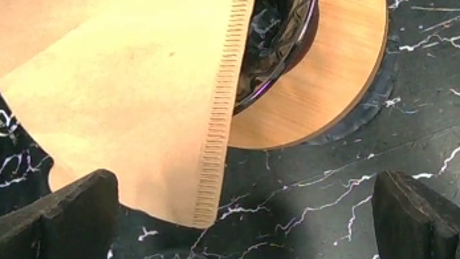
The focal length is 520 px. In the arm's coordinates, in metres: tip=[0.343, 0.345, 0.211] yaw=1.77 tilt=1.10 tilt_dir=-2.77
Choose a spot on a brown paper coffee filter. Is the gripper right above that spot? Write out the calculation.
Brown paper coffee filter: at (114, 23)
Spot straight below the gripper: (350, 202)
Gap right in the picture ≈ -0.054 m
Gap up in the picture ≈ 0.059 m
Picture right, in the arm's axes = (cos(yaw), sin(yaw)) = (cos(1.77), sin(1.77)) = (-0.198, 0.980)
Picture up, in the arm's axes = (-sin(yaw), cos(yaw)) = (-0.980, -0.198)
Move = gap right × picture right + gap up × picture up = -0.054 × (-0.198, 0.980) + 0.059 × (-0.980, -0.198) = (-0.047, -0.065) m
Goal = tip + move = (0.343, 0.345) + (-0.047, -0.065) = (0.296, 0.280) m
Distance to move = √((-0.047)² + (-0.065)²) = 0.080 m
Lined up (within 0.02 m)? 0.080 ≥ 0.02, so no
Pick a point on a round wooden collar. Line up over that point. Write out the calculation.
Round wooden collar: at (326, 85)
Spot straight below the gripper: (350, 202)
Gap right in the picture ≈ 0.009 m (measured parallel to the ground, though from here the point appears left of the landing spot)
Gap up in the picture ≈ 0.047 m
Picture right, in the arm's axes = (cos(yaw), sin(yaw)) = (cos(1.77), sin(1.77)) = (-0.198, 0.980)
Picture up, in the arm's axes = (-sin(yaw), cos(yaw)) = (-0.980, -0.198)
Move = gap right × picture right + gap up × picture up = 0.009 × (-0.198, 0.980) + 0.047 × (-0.980, -0.198) = (-0.048, 0.000) m
Goal = tip + move = (0.343, 0.345) + (-0.048, 0.000) = (0.295, 0.345) m
Distance to move = √((-0.048)² + 0.000²) = 0.048 m
Lined up already (within 0.02 m)? 0.048 ≥ 0.02, so no
